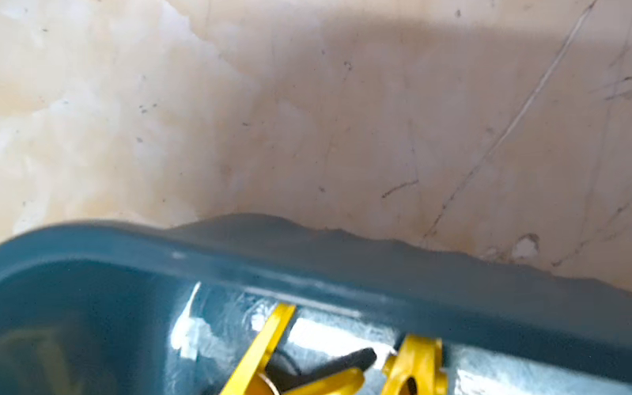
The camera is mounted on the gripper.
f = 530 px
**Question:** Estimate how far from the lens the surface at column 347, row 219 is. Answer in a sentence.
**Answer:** The estimated depth of the surface at column 347, row 219 from the camera is 0.15 meters.

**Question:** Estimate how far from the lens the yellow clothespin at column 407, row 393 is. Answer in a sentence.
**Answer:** The estimated depth of the yellow clothespin at column 407, row 393 from the camera is 0.14 meters.

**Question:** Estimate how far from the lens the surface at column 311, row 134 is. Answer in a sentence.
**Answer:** The estimated depth of the surface at column 311, row 134 from the camera is 0.15 meters.

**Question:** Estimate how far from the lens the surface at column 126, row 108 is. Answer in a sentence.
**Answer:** The estimated depth of the surface at column 126, row 108 from the camera is 0.17 meters.

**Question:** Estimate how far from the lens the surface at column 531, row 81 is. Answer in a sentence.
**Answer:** The estimated depth of the surface at column 531, row 81 from the camera is 0.12 meters.

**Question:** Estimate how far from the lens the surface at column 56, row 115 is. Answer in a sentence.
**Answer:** The estimated depth of the surface at column 56, row 115 from the camera is 0.18 meters.

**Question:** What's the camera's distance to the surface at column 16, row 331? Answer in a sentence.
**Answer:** Relative to the camera, the surface at column 16, row 331 sits at a depth of 0.12 meters.

